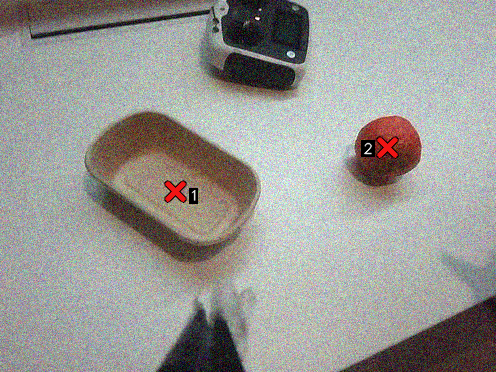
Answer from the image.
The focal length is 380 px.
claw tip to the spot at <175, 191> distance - 13.9 inches.
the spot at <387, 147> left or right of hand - Right.
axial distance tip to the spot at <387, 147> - 12.9 inches.
